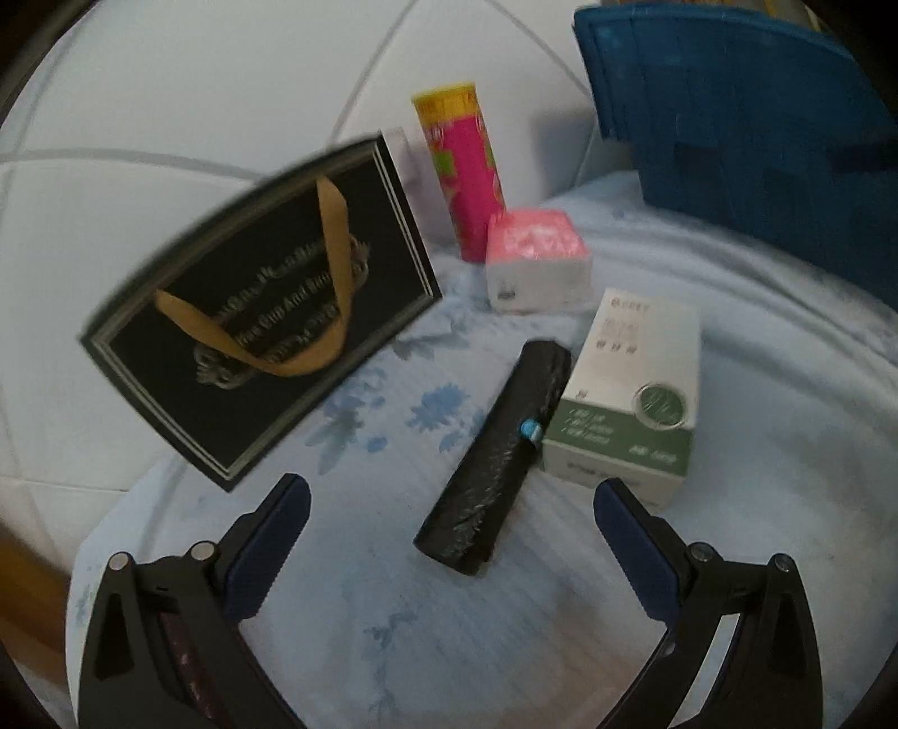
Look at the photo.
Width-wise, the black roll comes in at 3.4 cm.
